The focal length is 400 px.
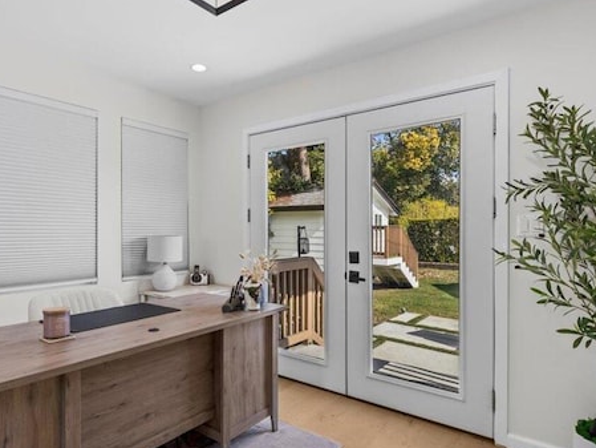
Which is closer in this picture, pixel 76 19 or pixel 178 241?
pixel 76 19

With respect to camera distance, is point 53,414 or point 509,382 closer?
point 53,414

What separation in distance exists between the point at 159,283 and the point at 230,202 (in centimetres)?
105

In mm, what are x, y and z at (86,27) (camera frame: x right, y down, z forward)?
(-1420, -1317, 2593)

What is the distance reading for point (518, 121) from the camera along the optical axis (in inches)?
101

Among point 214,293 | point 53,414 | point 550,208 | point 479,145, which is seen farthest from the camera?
point 214,293

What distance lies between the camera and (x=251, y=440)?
8.22 ft

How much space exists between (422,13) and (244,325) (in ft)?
7.24

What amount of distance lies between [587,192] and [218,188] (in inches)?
118

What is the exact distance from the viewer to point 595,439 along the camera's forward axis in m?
2.12

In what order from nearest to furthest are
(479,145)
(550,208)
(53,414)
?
1. (53,414)
2. (550,208)
3. (479,145)

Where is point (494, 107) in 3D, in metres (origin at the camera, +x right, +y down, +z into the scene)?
(1.21, -0.73, 2.66)

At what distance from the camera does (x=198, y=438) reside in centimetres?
247

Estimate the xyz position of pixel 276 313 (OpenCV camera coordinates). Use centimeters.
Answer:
(-14, 57, 255)

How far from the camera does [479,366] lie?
2.70m

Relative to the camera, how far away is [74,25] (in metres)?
2.57

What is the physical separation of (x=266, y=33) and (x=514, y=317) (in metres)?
2.44

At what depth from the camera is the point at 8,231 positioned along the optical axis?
2.72m

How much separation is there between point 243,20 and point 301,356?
2.65 metres

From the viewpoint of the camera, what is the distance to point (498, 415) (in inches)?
103

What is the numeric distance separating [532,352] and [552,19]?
76.9 inches

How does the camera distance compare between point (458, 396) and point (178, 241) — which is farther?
point (178, 241)

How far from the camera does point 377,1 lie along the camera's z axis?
8.06ft
